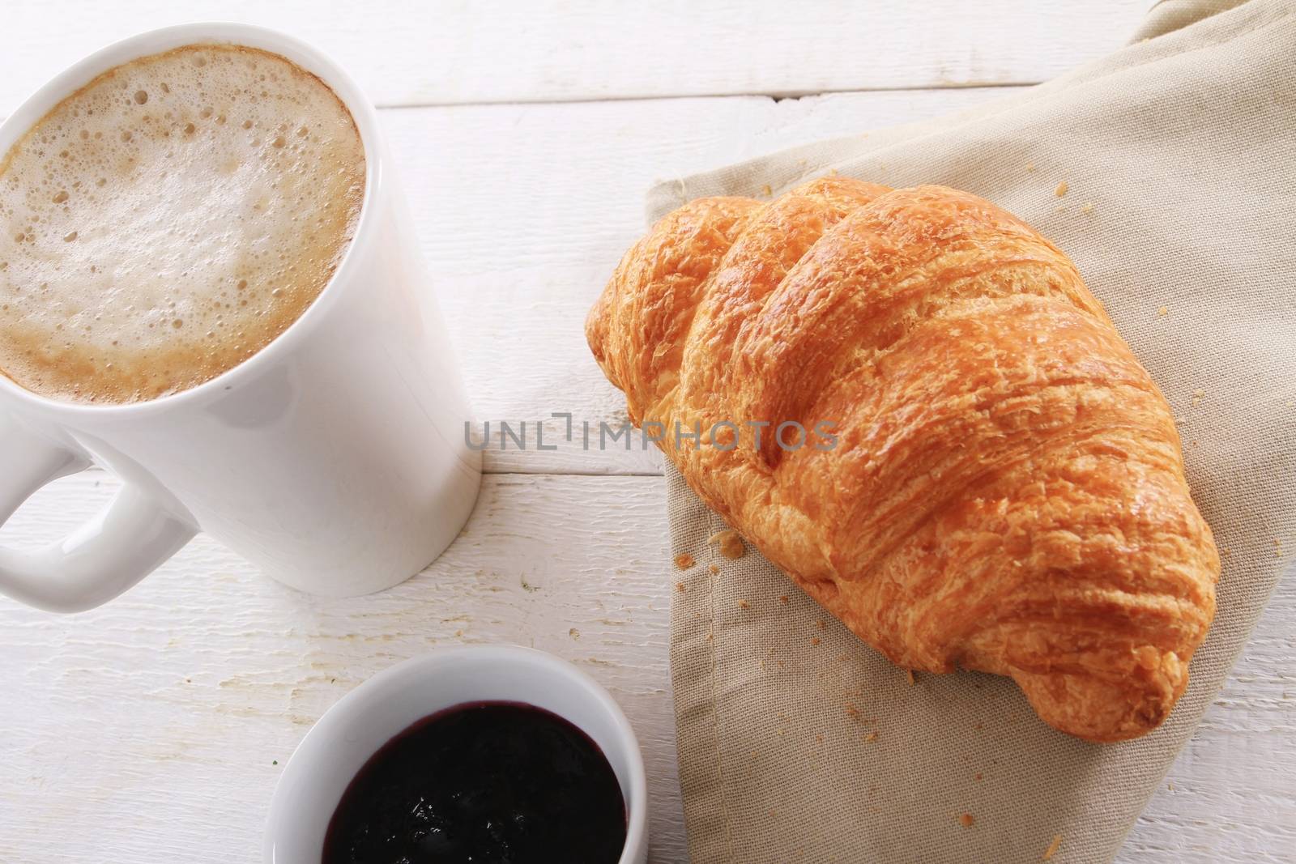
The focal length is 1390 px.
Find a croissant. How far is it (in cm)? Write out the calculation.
Location: (923, 436)
Edge pixels: (658, 224), (1192, 649)
Apparent size = √((1192 − 658)² + (649 − 224)²) = 682 px
Real size ≈ 13.5 cm
Distance from the camera = focal length × real size ÷ apparent size = 1390 × 13.5 ÷ 682 = 27.5 cm
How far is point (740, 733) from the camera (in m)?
0.306
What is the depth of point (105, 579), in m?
0.291
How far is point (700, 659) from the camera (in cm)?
31.4
